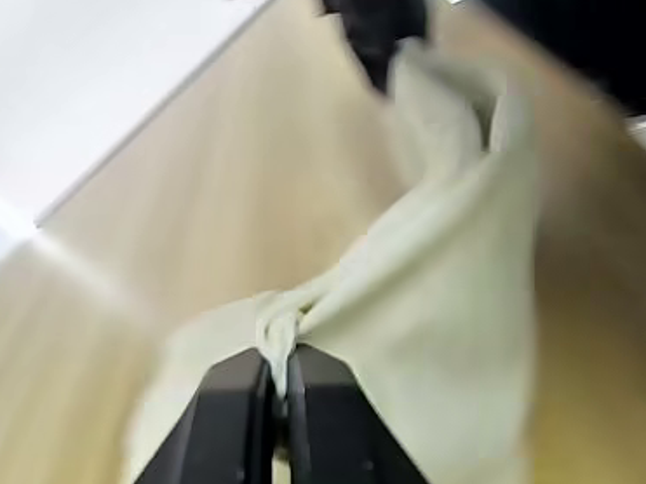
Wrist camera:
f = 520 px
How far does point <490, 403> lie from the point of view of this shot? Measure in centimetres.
17.7 centimetres
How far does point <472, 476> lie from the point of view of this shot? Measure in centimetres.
16.2 centimetres
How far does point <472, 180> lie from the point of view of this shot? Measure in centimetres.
16.5 centimetres
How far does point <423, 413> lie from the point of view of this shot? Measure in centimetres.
15.2 centimetres
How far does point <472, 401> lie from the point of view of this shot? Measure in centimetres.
16.8 centimetres
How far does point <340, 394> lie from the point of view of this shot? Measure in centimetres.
7.5 centimetres
